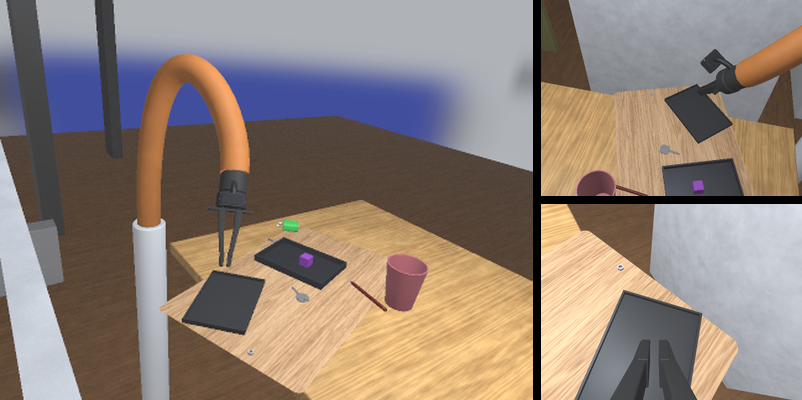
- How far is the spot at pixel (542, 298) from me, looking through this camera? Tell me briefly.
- I'd estimate 0.208 metres.
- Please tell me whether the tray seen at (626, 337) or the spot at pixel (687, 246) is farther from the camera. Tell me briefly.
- My answer is the spot at pixel (687, 246).
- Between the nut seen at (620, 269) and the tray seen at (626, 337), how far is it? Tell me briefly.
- About 0.117 metres apart.
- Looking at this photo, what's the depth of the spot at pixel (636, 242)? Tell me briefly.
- The depth is 1.198 metres.
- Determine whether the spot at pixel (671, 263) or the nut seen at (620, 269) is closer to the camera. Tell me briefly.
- The closer one is the nut seen at (620, 269).
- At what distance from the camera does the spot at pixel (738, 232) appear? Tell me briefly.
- Around 0.406 metres.
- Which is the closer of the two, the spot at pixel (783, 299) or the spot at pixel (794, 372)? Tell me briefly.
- The nearer one is the spot at pixel (783, 299).
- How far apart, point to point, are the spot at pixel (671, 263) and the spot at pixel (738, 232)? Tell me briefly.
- Just about 0.399 metres.
